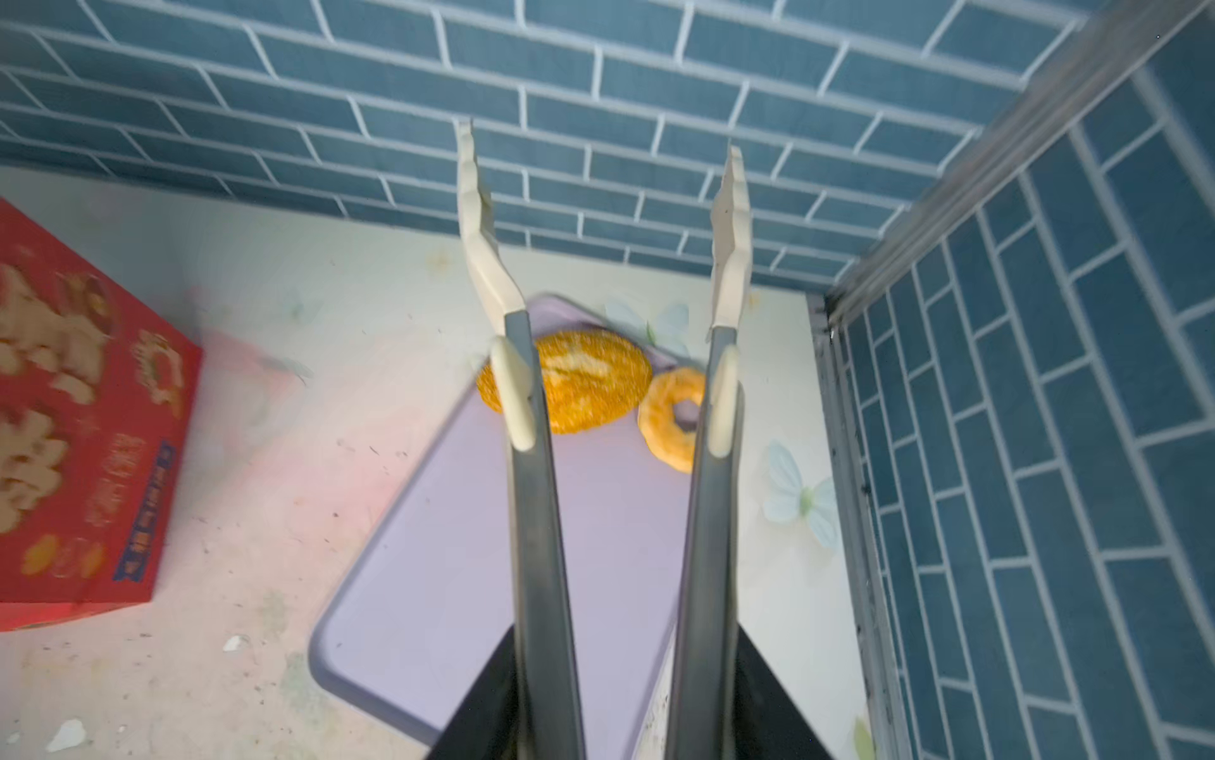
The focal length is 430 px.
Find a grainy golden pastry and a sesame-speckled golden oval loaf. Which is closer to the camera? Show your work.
Grainy golden pastry: pixel (677, 386), depth ≈ 44.6 cm
Sesame-speckled golden oval loaf: pixel (597, 370), depth ≈ 40.4 cm
Compare the depths: 40.4 < 44.6
Closer to the camera: sesame-speckled golden oval loaf
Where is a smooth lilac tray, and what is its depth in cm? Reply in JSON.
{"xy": [415, 621], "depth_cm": 35.5}
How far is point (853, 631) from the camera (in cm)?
42.1
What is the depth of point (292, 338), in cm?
42.6
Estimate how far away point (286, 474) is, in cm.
38.1
